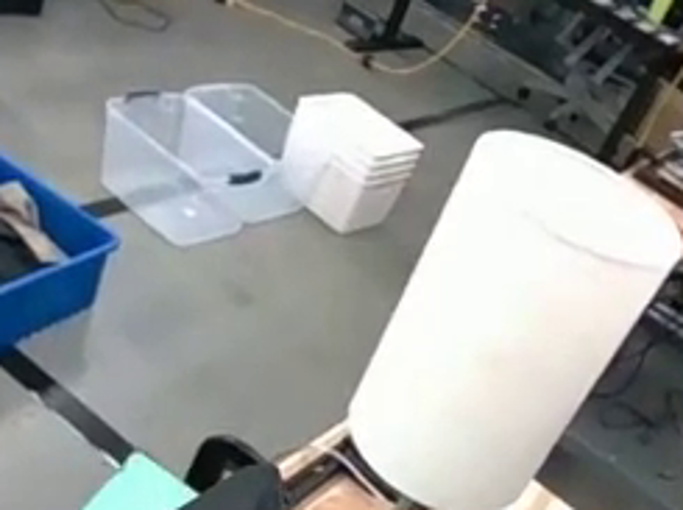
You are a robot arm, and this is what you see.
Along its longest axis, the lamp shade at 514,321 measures 281 millimeters.
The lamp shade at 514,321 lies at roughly 595 millimeters from the camera.
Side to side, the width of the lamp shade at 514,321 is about 153 millimeters.
